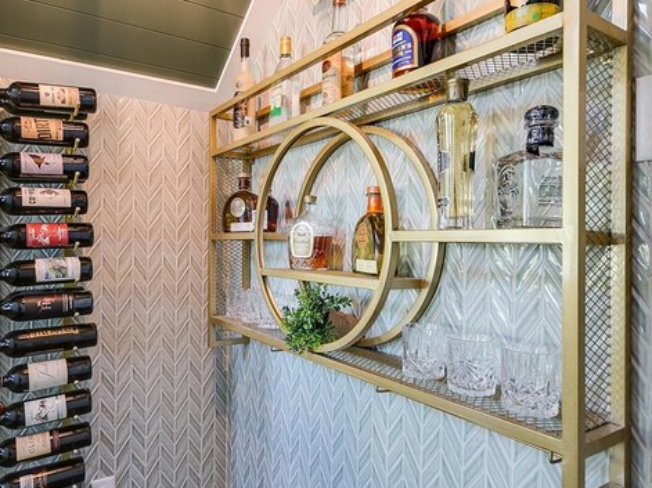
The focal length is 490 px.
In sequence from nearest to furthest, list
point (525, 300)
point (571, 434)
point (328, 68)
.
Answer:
point (571, 434) < point (525, 300) < point (328, 68)

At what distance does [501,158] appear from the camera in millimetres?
885

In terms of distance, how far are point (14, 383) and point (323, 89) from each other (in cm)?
116

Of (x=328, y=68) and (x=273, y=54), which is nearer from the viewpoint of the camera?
(x=328, y=68)

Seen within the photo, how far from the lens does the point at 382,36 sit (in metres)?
1.20

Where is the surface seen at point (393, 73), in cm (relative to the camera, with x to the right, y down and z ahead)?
(14, -35, 100)

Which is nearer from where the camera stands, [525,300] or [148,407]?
[525,300]

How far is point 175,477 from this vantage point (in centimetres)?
177

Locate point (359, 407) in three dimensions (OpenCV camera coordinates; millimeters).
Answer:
(83, 423, 1284)

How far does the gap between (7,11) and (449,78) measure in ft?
4.08

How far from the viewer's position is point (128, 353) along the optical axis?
165 cm

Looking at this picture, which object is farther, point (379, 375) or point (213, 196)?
point (213, 196)

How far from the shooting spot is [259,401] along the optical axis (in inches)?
66.8

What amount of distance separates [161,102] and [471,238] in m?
1.30

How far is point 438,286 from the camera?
1082 mm

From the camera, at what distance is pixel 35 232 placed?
52.4 inches

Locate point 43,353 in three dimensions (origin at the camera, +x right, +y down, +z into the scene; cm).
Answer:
(-84, 33, 140)

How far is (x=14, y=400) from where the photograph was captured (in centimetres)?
144

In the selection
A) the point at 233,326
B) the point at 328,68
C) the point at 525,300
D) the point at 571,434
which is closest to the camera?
the point at 571,434

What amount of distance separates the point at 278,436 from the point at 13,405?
0.79 metres

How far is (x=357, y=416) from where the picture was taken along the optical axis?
1.29 meters

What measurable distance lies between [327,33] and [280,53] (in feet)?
0.50

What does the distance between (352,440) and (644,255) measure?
0.83 m
